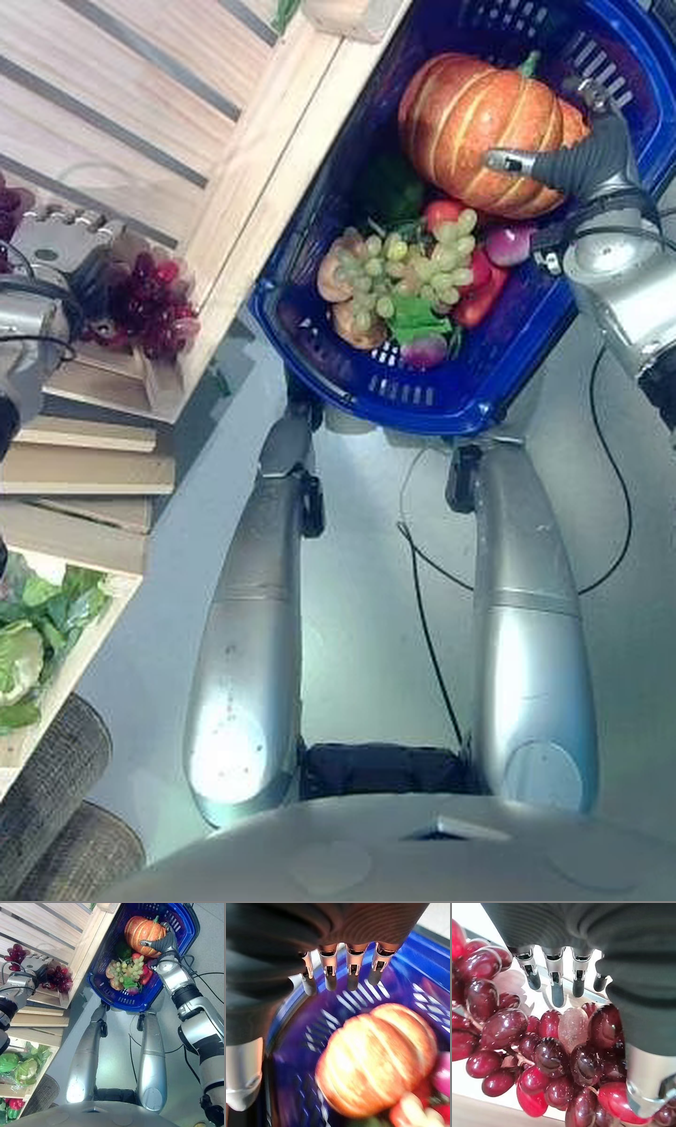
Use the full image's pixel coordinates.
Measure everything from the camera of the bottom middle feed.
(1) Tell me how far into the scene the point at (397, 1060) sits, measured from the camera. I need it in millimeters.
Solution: 166 millimeters
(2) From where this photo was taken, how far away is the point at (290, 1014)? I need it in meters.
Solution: 0.262 meters
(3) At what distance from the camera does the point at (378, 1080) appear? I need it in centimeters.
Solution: 16.9 centimeters
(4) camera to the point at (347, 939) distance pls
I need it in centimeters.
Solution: 8.2 centimeters
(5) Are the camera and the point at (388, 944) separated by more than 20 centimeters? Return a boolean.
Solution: false
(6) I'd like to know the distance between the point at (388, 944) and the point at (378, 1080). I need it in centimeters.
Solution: 14.2 centimeters
